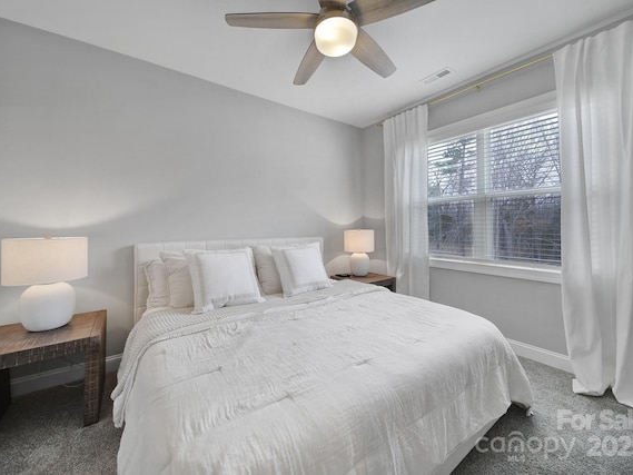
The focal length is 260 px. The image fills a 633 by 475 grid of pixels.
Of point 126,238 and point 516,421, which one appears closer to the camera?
point 516,421

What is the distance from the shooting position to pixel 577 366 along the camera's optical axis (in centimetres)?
195

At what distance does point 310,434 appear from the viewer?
2.60ft

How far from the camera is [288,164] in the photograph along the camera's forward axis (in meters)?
3.16

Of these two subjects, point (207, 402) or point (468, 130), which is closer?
point (207, 402)

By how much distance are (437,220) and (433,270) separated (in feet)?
1.95

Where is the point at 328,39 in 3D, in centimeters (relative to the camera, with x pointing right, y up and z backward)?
(7, 113, -150)

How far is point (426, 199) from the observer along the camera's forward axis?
9.98 feet

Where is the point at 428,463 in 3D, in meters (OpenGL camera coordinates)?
(0.44, -0.88, -1.02)

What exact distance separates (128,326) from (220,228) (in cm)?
115

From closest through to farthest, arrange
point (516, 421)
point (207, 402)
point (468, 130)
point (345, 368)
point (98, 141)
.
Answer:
point (207, 402) → point (345, 368) → point (516, 421) → point (98, 141) → point (468, 130)

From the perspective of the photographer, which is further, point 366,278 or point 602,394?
point 366,278

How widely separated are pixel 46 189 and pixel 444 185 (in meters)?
3.65

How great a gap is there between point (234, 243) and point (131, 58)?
1.81m

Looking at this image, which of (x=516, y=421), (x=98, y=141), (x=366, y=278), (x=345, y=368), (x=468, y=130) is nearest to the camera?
(x=345, y=368)

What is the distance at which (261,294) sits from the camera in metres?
2.43

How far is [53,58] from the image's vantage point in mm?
1975

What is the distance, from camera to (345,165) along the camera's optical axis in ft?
12.2

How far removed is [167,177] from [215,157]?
0.50 metres

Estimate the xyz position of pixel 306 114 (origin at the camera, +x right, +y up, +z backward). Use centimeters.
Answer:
(-13, 156, -331)

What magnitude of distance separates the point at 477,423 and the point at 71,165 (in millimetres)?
3134

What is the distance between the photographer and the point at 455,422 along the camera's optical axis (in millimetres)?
1172

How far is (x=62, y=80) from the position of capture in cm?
200
